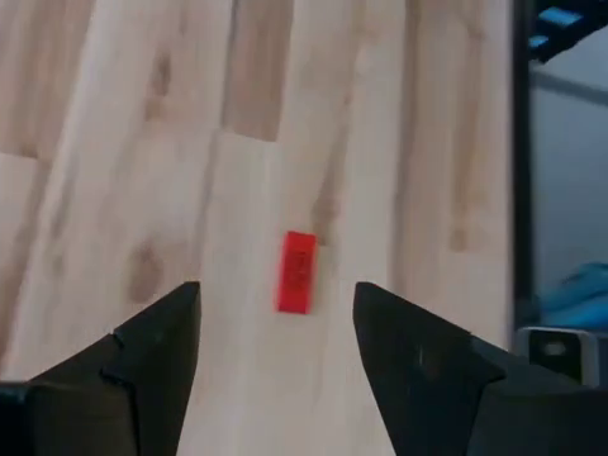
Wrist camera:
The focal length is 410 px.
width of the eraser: 22 millimetres
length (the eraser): 50 millimetres
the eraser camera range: 257 millimetres
